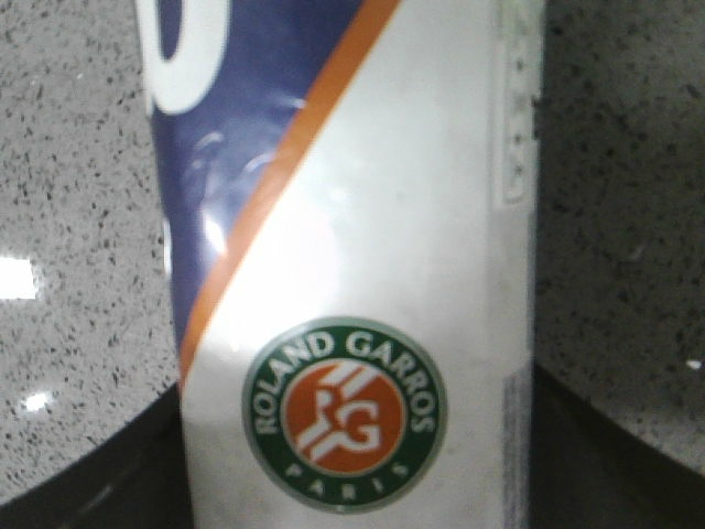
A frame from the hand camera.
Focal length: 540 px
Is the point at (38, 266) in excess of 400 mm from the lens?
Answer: no
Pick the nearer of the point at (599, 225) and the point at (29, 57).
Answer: The point at (599, 225) is in front.
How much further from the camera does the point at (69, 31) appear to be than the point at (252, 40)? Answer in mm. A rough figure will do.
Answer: Around 93 mm deeper.
